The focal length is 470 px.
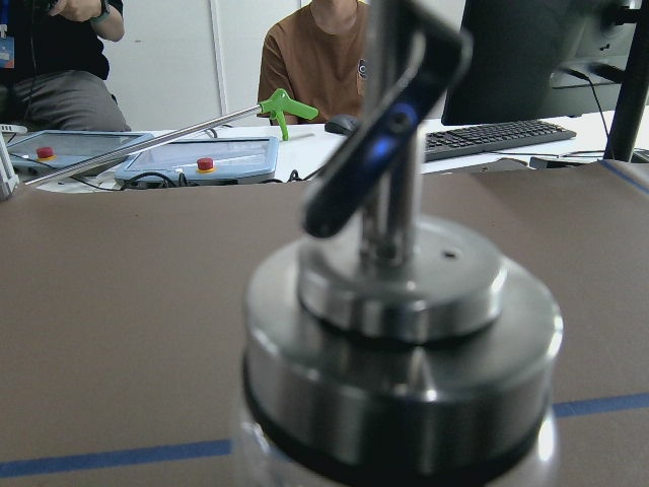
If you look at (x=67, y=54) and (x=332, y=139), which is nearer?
(x=332, y=139)

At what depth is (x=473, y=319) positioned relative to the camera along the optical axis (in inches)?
5.12

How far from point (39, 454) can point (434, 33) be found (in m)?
0.289

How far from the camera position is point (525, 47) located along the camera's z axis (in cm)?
69.3

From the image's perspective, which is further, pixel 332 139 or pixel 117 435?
pixel 332 139

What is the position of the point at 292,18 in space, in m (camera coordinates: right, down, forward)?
(-0.100, -0.670, 1.407)

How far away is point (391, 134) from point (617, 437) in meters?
0.252

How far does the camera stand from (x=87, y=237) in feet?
1.584

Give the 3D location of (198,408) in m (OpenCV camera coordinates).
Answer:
(-0.078, 0.102, 0.287)

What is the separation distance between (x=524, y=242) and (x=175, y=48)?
7.012 feet

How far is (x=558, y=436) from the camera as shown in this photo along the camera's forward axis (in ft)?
0.872

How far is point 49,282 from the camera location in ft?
1.347

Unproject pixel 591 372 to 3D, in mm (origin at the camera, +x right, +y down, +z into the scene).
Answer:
(177, 87, 312)

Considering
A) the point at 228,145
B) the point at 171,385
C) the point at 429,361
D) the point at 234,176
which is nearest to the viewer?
the point at 429,361

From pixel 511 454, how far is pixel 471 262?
56 mm

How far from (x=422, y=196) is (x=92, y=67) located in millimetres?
1311

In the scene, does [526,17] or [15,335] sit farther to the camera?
[526,17]

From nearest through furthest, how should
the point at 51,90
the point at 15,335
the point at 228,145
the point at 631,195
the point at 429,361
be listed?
the point at 429,361
the point at 15,335
the point at 631,195
the point at 228,145
the point at 51,90

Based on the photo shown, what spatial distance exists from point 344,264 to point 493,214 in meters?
0.432

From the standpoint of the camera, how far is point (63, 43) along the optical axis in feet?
4.539

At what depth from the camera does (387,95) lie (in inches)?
4.71

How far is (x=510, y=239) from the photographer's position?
47.6 centimetres

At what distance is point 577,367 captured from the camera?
315 mm
